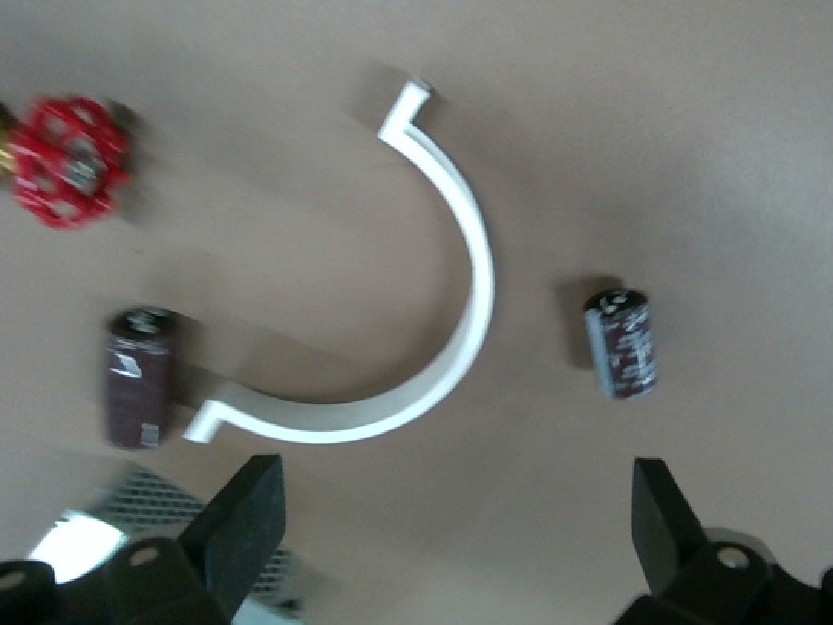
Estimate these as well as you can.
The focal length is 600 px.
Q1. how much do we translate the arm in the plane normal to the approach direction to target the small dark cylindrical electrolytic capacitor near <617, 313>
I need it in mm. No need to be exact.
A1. Right: 67 millimeters; up: 31 millimeters

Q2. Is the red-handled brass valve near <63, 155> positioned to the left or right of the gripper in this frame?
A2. Left

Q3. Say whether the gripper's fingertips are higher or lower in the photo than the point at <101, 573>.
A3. Higher

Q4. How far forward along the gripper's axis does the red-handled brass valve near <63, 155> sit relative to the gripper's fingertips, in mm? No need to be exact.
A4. Around 58 millimeters

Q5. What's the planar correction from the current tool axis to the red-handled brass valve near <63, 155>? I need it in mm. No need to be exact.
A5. Left: 147 millimeters; up: 97 millimeters

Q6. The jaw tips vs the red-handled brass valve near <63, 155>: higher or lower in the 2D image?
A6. Lower

